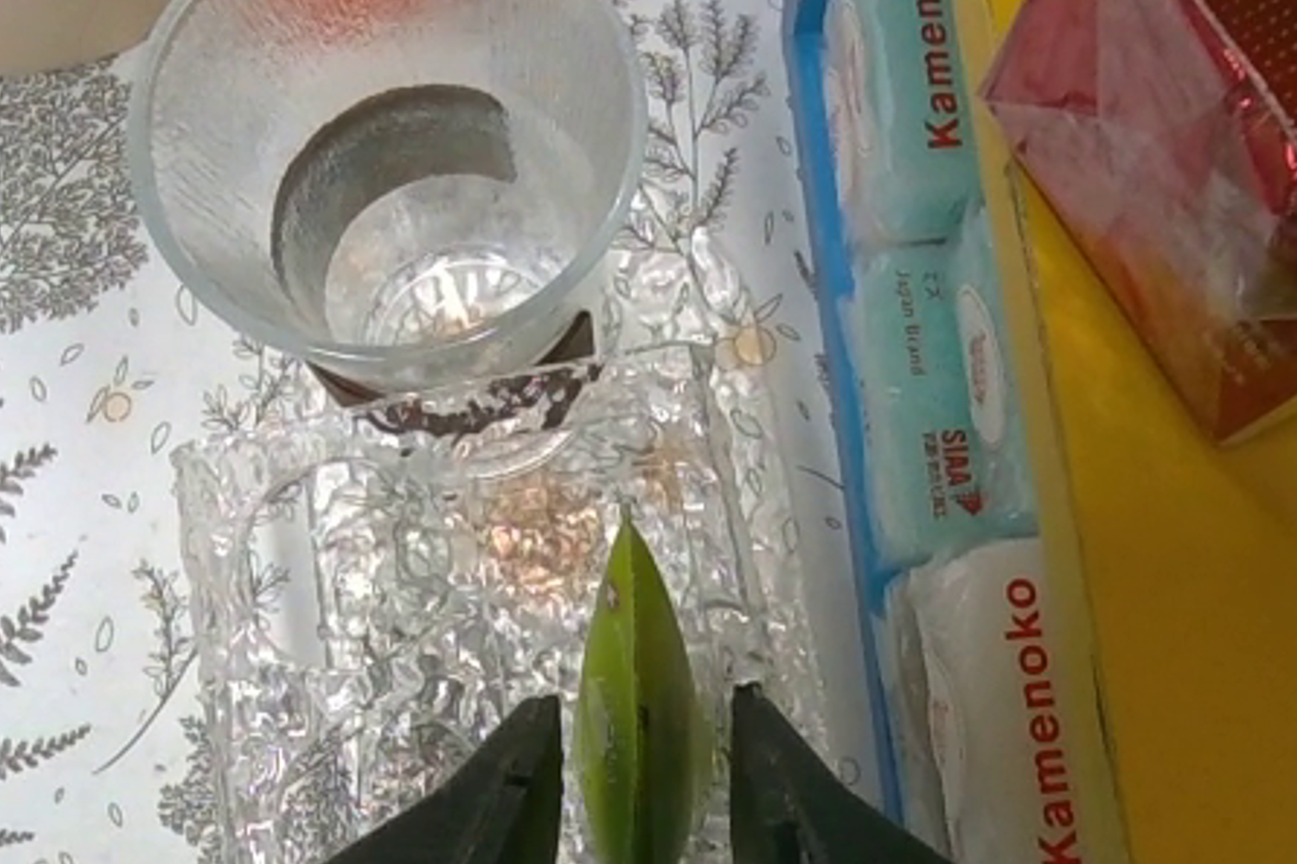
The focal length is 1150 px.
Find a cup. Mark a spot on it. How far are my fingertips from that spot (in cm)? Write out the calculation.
Where the fingertips would meet: pixel (644, 721), depth ≈ 14.9 cm
Cup: pixel (394, 103), depth ≈ 22.8 cm
Ahead = object depth − fingertip depth = 22.8 − 14.9 = 7.9 cm
Right of the fingertips ≈ -5.1 cm
Down from the fingertips ≈ -11.4 cm
Total distance = √(ahead² + right² + down²) = √(7.9² + (-5.1)² + (-11.4)²) = 14.8 cm
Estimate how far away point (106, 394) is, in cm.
29.2
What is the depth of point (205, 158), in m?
0.198
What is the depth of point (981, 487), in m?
0.244
